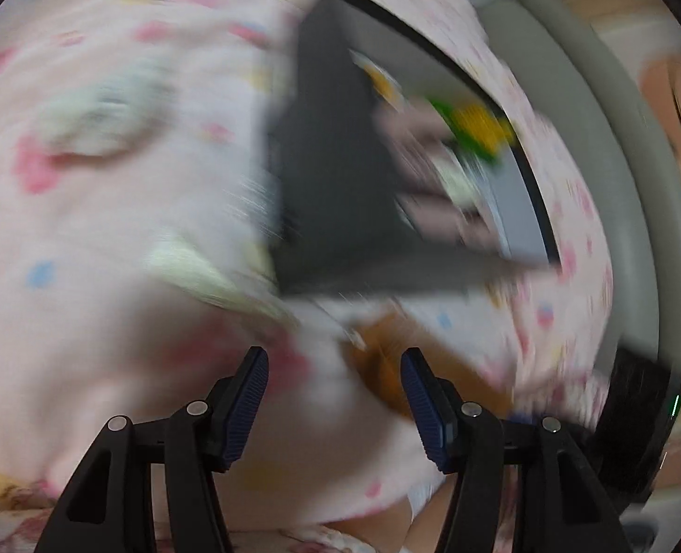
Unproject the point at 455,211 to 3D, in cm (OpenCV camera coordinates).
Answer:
(8.5, -4.7, 19.4)

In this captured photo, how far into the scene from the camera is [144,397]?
9.3cm

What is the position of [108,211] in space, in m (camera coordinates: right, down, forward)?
(-0.113, -0.032, 0.104)

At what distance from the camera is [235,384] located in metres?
0.09

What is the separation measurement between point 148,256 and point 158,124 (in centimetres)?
8.9

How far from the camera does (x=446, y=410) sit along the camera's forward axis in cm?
7.7

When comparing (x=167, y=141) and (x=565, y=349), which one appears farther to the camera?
(x=565, y=349)

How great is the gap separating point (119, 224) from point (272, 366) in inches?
4.18

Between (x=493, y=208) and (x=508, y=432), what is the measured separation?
30.4 centimetres

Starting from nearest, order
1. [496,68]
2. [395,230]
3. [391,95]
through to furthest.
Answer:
1. [395,230]
2. [391,95]
3. [496,68]

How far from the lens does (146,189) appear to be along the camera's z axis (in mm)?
118

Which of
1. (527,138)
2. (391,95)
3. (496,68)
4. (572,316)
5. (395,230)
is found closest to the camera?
(395,230)

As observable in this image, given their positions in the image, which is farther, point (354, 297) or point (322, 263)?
point (354, 297)

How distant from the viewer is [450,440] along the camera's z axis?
0.07 metres

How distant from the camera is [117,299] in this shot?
0.306 ft

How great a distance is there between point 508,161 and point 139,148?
1.276 ft

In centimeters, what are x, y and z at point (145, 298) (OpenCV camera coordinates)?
(-8.3, 0.9, 10.1)

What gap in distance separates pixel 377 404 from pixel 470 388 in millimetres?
56

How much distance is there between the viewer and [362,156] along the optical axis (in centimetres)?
9.6

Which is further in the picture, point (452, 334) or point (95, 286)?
point (452, 334)

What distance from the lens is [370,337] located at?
0.504ft

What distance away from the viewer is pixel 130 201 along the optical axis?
4.39 inches

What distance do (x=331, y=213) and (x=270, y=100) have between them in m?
0.13
